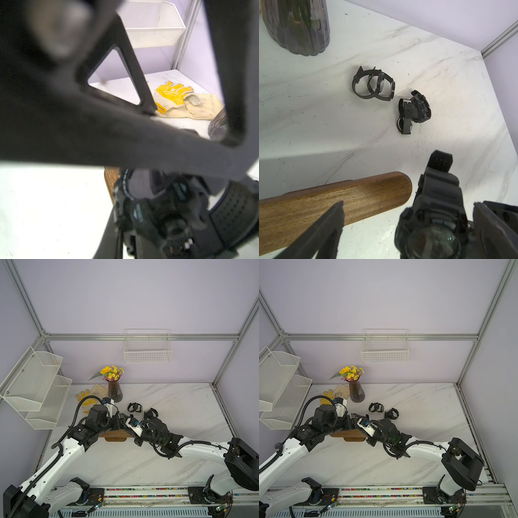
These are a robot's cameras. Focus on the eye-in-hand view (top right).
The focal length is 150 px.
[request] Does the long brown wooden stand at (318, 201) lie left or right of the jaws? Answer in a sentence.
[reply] For the long brown wooden stand at (318, 201), it's left.
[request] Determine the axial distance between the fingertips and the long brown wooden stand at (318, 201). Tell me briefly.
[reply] Around 5.6 centimeters forward.
